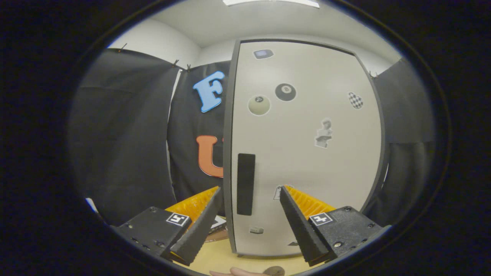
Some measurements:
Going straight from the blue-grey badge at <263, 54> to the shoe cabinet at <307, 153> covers 29.7cm.
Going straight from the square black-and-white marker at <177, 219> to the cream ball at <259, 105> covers 24.4cm.
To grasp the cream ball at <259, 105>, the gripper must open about 4.5cm.
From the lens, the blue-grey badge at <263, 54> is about 24.5cm away.
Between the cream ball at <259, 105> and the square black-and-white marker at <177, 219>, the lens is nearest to the square black-and-white marker.
